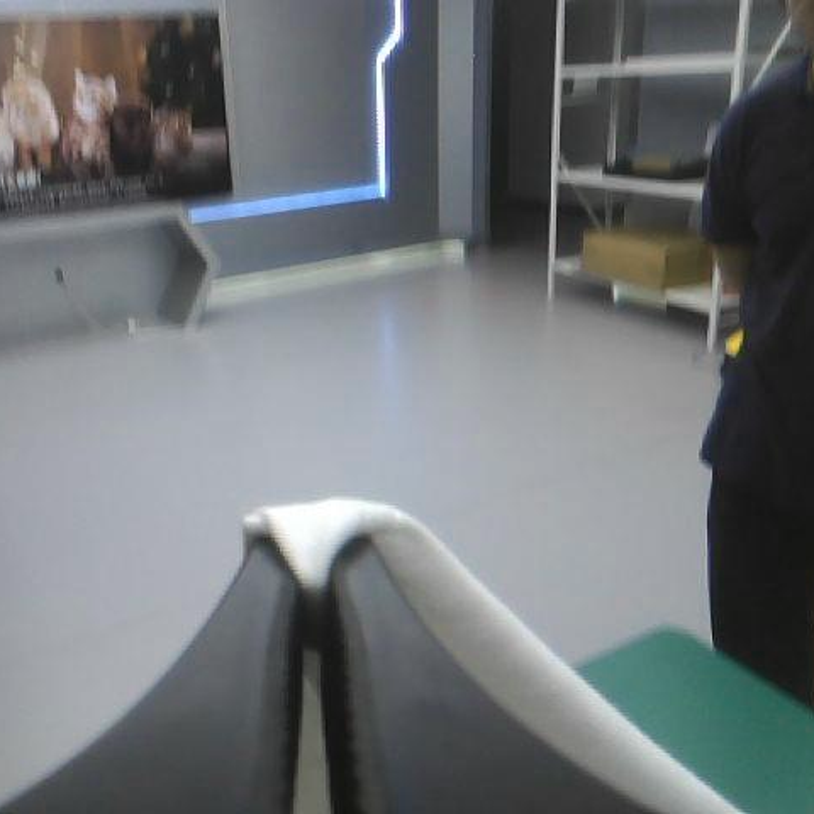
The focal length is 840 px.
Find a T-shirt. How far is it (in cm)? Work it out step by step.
Pixel: (782, 190)
Opposite edges: (780, 75), (780, 502)
Apparent size = 502 - 75 = 427 px
Real size ≈ 53.7 cm
Distance from the camera = focal length · real size / apparent size = 840 · 53.7 / 427 = 105.6 cm
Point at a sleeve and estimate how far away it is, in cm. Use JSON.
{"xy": [726, 211], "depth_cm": 110.6}
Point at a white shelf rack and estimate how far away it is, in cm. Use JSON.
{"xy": [708, 297], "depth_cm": 450.3}
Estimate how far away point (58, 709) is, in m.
2.081
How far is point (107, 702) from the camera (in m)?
2.089
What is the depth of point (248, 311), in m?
5.649
